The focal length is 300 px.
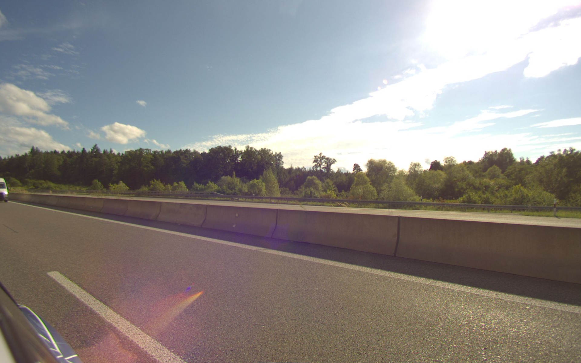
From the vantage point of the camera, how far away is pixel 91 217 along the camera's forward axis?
49.8ft

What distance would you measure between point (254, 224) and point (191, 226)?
10.2ft

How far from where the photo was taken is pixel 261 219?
8971 millimetres

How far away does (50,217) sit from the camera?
15.2 metres

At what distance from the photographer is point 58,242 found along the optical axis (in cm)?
821

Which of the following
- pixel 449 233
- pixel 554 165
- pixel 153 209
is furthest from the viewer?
pixel 554 165

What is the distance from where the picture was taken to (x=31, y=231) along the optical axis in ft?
33.9

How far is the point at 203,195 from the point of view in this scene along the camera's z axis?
45.2 m

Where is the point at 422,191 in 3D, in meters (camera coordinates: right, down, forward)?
(22.56, 1.84, 49.77)

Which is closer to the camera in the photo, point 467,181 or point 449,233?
point 449,233

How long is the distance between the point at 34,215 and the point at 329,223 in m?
17.1

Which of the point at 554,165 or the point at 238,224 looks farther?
the point at 554,165

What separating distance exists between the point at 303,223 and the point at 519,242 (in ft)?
14.8

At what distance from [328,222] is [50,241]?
25.0ft

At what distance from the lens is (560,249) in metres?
4.66

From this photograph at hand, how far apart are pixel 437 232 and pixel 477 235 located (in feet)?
2.17

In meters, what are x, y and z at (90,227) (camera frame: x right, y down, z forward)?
(-7.24, 1.69, 11.20)

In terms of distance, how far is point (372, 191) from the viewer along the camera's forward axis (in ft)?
123

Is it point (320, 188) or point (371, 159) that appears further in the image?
point (320, 188)

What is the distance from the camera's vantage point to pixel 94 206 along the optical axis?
18756mm

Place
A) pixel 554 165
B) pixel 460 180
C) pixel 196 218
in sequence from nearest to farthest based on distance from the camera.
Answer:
pixel 196 218
pixel 554 165
pixel 460 180

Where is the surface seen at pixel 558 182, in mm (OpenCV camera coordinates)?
(35327, 300, 39195)

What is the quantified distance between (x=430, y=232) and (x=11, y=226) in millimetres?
14840
